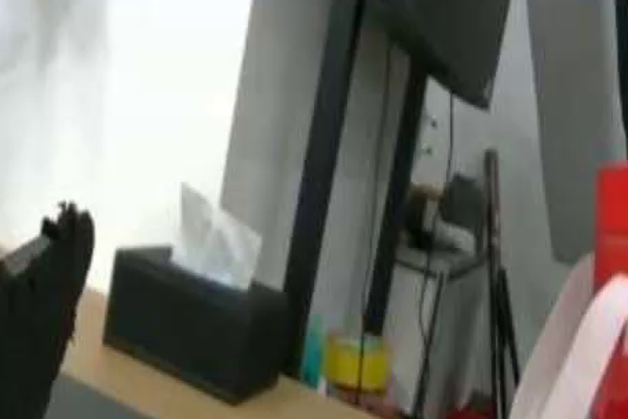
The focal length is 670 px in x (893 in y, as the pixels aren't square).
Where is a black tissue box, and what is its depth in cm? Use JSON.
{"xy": [211, 335], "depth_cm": 79.8}
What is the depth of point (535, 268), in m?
2.951
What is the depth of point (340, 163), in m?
1.257
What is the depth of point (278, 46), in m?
1.044
